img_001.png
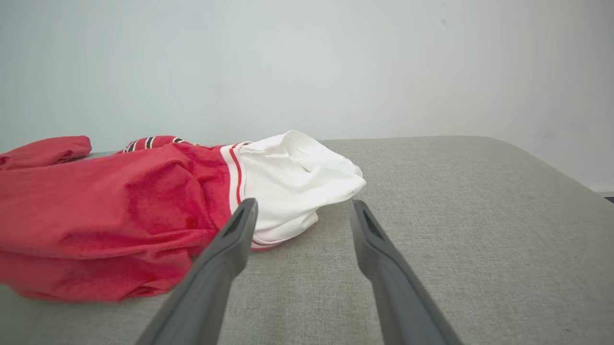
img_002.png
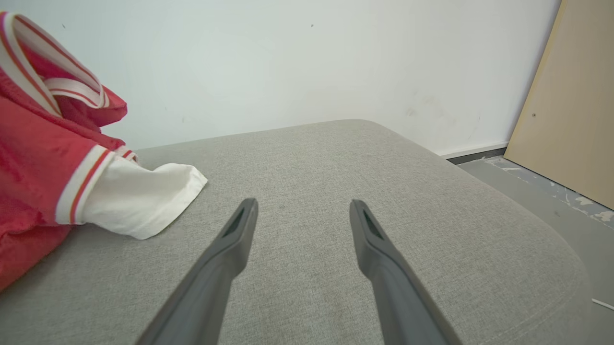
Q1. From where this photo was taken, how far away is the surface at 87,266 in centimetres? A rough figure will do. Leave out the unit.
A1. 20

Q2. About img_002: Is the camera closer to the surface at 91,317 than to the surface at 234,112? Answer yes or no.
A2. Yes.

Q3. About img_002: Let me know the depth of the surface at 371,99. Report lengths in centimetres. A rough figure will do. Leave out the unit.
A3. 74

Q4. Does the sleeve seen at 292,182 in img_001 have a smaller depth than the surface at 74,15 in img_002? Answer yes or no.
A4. Yes.

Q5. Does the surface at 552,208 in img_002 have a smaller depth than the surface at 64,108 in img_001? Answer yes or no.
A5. No.

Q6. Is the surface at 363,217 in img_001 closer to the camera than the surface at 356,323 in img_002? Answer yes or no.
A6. Yes.

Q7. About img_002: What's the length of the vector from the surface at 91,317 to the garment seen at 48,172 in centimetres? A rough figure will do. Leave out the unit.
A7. 11

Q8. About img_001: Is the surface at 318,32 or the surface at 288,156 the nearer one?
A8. surface at 288,156

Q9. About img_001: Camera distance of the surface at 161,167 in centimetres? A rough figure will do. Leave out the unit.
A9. 18

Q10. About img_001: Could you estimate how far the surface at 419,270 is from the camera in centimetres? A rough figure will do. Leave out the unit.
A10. 18

